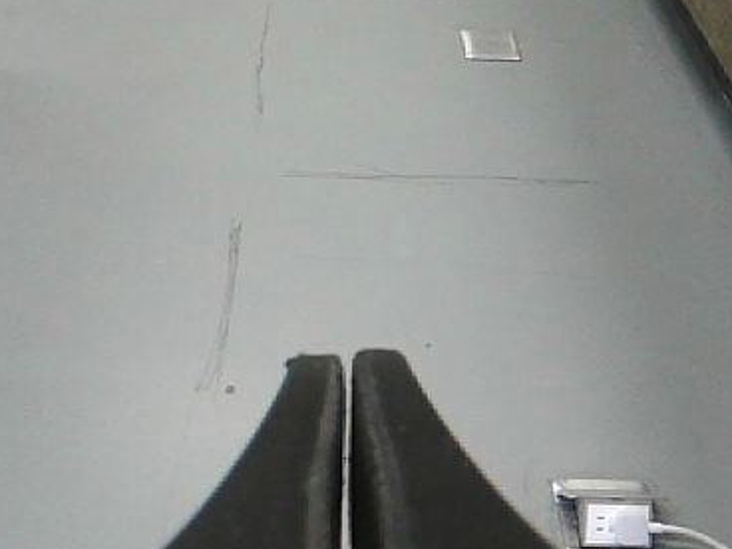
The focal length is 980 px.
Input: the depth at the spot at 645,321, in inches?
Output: Its depth is about 57.9 in.
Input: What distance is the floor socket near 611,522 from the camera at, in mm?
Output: 1158 mm, roughly.
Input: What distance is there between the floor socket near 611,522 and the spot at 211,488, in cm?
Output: Close to 46.5 cm.
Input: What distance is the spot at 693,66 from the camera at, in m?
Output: About 2.028 m from the camera.
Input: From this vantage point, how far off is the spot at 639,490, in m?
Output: Roughly 1.244 m.
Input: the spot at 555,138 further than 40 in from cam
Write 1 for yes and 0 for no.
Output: 1
